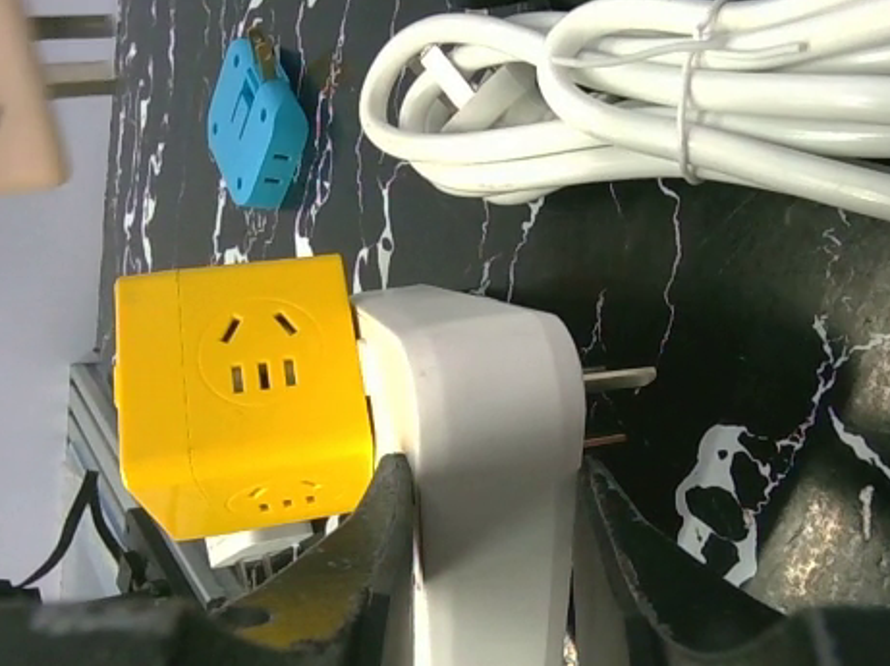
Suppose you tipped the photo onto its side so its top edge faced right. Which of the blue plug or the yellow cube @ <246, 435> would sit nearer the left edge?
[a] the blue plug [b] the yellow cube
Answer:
[b]
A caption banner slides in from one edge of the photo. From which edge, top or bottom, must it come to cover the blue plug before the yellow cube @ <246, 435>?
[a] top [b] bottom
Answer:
[a]
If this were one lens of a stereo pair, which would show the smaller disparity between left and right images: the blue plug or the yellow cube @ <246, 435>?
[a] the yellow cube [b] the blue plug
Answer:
[b]
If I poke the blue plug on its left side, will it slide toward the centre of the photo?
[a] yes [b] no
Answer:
[a]
